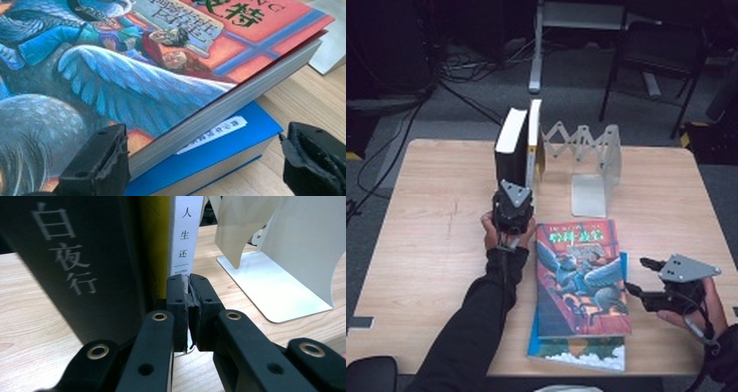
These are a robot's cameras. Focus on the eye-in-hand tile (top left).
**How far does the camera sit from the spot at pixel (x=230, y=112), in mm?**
156 mm

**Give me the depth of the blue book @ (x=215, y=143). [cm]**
14.6 cm

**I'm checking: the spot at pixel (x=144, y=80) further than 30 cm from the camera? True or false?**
false

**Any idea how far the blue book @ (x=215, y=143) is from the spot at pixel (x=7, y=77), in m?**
0.103 m

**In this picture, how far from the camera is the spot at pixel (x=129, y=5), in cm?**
18.8 cm

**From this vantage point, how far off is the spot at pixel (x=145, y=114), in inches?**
5.0 in

